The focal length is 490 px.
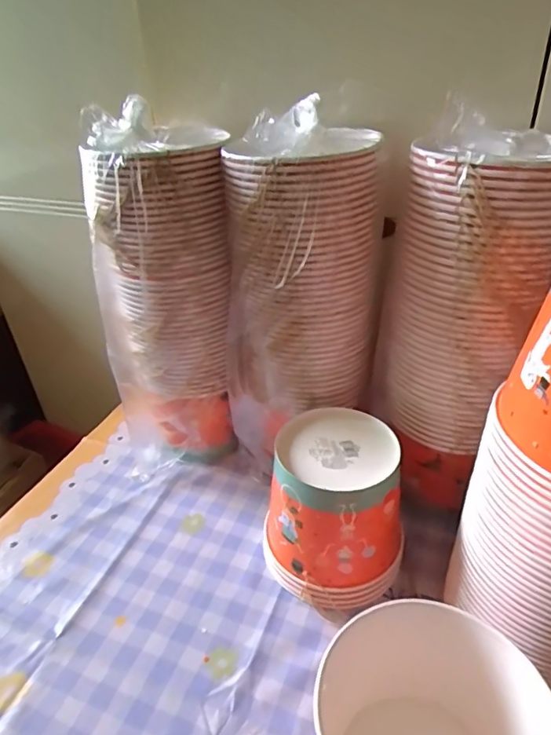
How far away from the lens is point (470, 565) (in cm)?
46.6

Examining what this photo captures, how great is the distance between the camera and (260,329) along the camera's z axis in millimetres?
581

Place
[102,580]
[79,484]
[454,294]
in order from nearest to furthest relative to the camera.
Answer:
1. [454,294]
2. [102,580]
3. [79,484]

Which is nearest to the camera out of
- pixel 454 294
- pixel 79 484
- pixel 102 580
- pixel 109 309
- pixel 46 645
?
pixel 454 294

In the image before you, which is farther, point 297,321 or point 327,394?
point 327,394

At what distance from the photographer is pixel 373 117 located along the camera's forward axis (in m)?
0.693

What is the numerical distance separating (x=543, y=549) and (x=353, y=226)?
0.336 metres

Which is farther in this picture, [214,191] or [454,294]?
[214,191]

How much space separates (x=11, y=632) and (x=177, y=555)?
19.0 centimetres

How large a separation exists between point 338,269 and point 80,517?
474 millimetres

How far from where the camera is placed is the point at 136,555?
60.7 centimetres

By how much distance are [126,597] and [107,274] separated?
386 mm

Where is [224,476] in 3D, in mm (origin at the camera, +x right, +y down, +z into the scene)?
(-75, 162, 730)

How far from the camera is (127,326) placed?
66.7 centimetres

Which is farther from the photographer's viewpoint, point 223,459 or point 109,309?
point 223,459

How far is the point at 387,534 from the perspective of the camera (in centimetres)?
52.6

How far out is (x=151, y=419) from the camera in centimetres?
74.1

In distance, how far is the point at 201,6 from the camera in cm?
74.3

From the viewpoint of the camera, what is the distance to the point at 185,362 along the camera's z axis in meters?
0.646

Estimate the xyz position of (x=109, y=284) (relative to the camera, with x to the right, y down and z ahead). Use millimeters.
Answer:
(-211, -105, 624)

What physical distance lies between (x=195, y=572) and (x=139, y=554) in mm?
76

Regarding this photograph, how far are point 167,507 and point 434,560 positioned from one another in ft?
1.158

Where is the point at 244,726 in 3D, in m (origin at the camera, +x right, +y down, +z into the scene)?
(-0.029, 0.331, 0.452)
